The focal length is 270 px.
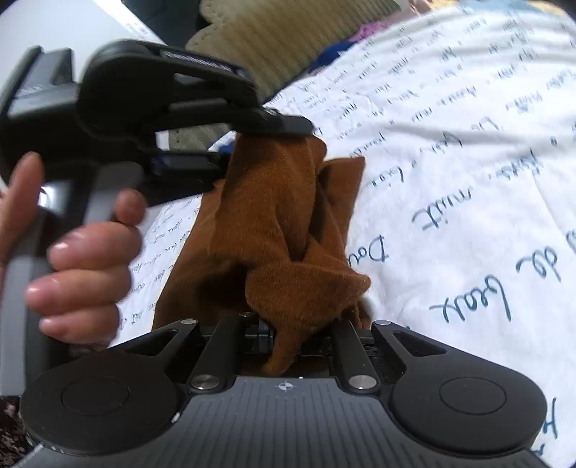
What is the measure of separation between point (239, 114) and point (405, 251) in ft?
0.396

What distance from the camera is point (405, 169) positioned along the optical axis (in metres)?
0.185

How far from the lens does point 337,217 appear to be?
197mm

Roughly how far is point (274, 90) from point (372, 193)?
133.5 cm

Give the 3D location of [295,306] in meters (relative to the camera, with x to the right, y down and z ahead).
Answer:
(0.003, 0.023, 0.094)

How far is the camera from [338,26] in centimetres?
128.0

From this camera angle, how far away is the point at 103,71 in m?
0.073

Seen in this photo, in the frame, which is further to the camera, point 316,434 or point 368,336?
point 368,336

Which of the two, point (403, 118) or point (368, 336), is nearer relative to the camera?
point (368, 336)

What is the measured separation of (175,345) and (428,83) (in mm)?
336

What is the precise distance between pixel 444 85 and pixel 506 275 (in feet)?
0.755

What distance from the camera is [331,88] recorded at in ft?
1.507

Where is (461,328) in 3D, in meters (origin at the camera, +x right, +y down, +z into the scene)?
(0.074, 0.037, 0.091)

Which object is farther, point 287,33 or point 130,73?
point 287,33

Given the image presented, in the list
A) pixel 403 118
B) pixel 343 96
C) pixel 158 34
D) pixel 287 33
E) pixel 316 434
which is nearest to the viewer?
pixel 316 434

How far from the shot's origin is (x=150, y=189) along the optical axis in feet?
0.505

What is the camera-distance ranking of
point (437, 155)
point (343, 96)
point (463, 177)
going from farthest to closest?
point (343, 96) → point (437, 155) → point (463, 177)

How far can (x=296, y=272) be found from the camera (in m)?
0.097

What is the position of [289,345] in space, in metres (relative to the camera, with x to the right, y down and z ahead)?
(0.001, 0.038, 0.093)

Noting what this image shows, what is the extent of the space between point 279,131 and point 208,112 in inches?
1.80

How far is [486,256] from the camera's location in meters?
0.103

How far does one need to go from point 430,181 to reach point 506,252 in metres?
0.078

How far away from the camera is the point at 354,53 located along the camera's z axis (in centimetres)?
53.2
